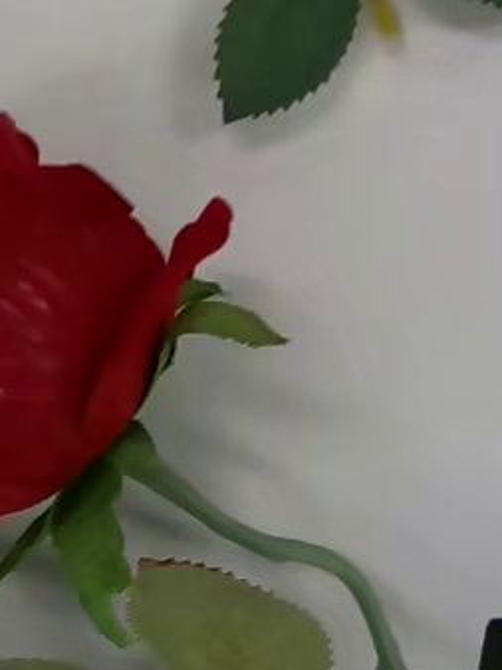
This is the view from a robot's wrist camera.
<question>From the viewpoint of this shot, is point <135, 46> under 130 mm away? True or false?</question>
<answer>False.</answer>
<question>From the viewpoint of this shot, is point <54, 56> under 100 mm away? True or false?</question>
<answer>False.</answer>
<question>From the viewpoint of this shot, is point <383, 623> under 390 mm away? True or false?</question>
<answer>True.</answer>
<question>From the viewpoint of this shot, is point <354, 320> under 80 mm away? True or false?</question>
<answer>False.</answer>
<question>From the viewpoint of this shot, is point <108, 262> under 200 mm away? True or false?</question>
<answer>True.</answer>
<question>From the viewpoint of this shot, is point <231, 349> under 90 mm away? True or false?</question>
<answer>False.</answer>
